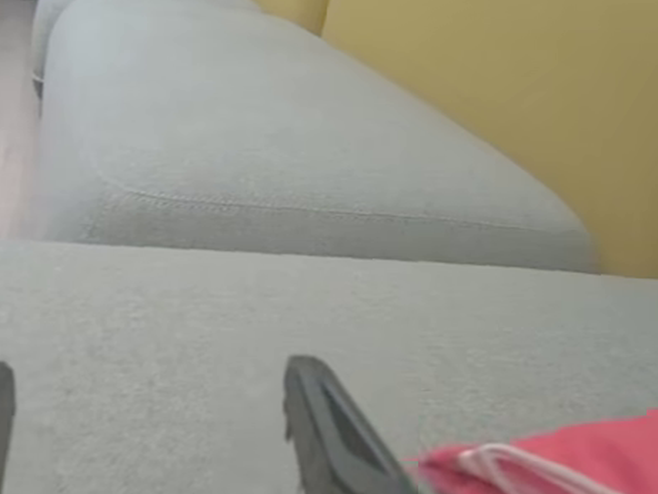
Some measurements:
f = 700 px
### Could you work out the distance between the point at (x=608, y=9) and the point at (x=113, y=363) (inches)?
32 in

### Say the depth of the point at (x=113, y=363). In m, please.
0.30 m

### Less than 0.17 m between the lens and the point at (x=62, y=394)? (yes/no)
no

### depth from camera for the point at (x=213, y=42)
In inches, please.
45 in

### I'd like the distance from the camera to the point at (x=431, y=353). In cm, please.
38 cm

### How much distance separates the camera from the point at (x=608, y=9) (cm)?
93 cm

